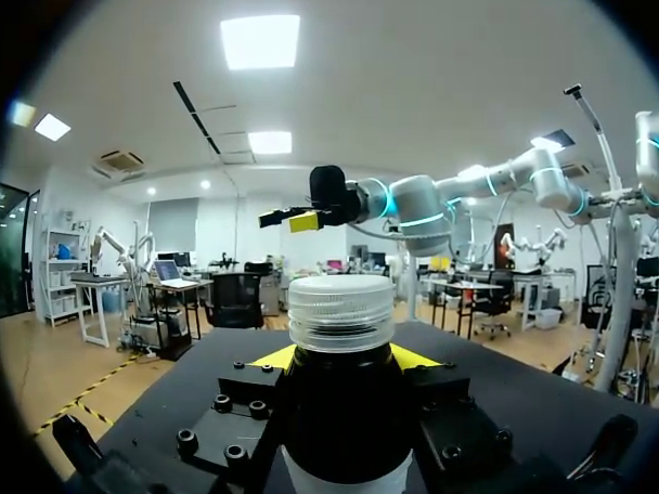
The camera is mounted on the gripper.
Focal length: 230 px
How far is the cap @ column 341, row 310 to the surface at column 172, row 381? Reply in plain English.
The 3D distance between the cap @ column 341, row 310 and the surface at column 172, row 381 comes to 0.41m.

How far is the surface at column 478, row 217 to the surface at column 224, row 191? Reply in plain English.
The 3D distance between the surface at column 478, row 217 and the surface at column 224, row 191 comes to 4.93m.

How far is the surface at column 168, row 131 to the surface at column 214, row 278? Reply in plain English.
The 3D distance between the surface at column 168, row 131 and the surface at column 214, row 278 comes to 1.65m.

How far is the surface at column 500, row 295 to the surface at column 275, row 62? Reply in plain English.
The 3D distance between the surface at column 500, row 295 and the surface at column 275, row 62 comes to 3.57m.

Quick one: depth of the cap @ column 341, row 310? Reply in plain English.
The cap @ column 341, row 310 appears at a camera distance of 0.08m.

How much larger is the depth of the surface at column 478, row 217 than that of the surface at column 275, row 62? Reply in plain English.
From the camera, the surface at column 478, row 217 is more distant than the surface at column 275, row 62 by 3.01m.

The surface at column 168, row 131 further away than the surface at column 172, row 381? Return a boolean.
true

